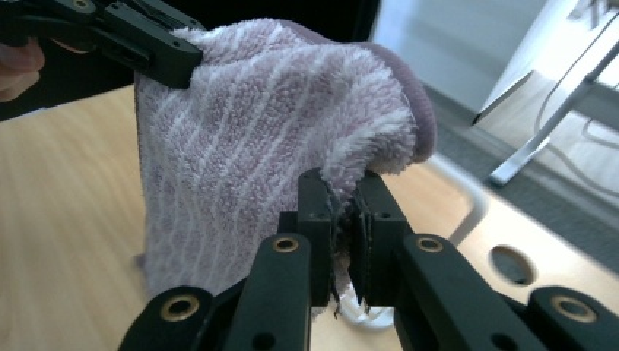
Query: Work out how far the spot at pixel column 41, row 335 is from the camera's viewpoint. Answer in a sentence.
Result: It's 262 millimeters away.
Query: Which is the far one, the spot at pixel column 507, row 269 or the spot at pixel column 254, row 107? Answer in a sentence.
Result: The spot at pixel column 507, row 269 is deeper.
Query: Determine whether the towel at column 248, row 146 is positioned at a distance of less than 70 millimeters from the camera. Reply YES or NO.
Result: NO
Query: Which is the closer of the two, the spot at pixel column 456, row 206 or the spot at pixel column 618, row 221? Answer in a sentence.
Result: Pretty sure it's the spot at pixel column 456, row 206.
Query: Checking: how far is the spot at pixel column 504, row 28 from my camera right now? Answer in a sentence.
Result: The spot at pixel column 504, row 28 sits about 1307 millimeters away.
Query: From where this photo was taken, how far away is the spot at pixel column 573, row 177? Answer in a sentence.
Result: The depth is 1449 millimeters.
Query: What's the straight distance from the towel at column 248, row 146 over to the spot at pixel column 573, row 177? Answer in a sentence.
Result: I get 1809 millimeters.
